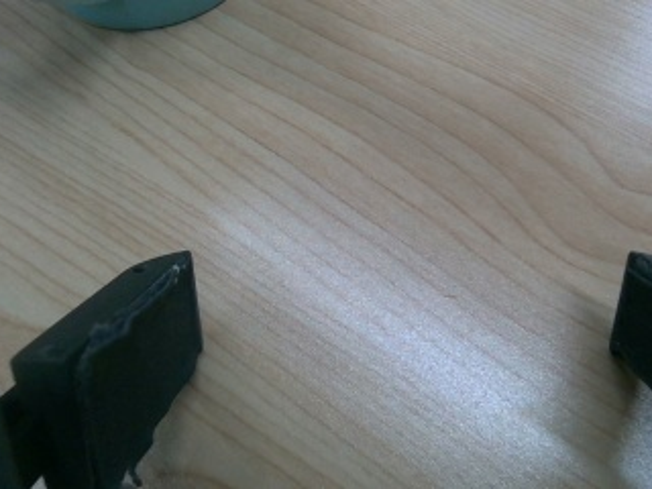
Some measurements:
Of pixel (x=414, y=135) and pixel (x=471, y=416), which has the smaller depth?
Pixel (x=471, y=416), I think.
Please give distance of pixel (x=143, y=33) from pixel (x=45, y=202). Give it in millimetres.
They're about 67 mm apart.
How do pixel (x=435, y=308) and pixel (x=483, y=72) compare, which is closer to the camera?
Closer: pixel (x=435, y=308)
